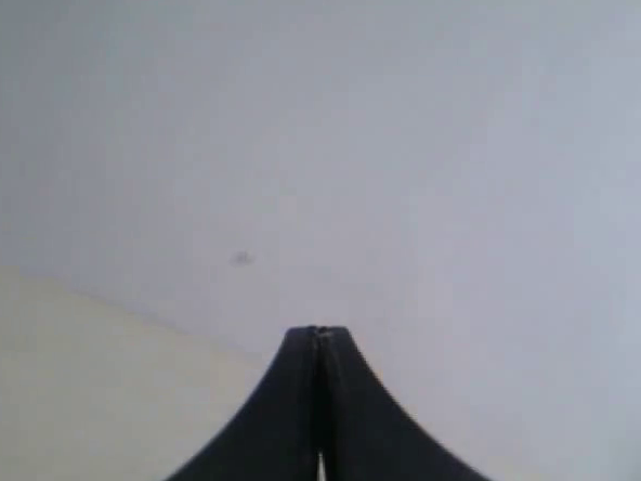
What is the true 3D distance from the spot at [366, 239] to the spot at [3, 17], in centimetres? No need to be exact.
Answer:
My estimate is 39 centimetres.
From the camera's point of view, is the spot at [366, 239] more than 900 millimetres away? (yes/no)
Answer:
No.
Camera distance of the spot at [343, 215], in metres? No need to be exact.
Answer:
0.54 metres from the camera.
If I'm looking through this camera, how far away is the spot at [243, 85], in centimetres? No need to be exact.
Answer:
It's roughly 50 centimetres from the lens.
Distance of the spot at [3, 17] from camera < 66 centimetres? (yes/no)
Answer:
Yes.
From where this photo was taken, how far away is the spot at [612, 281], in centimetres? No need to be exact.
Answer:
It's roughly 58 centimetres from the lens.
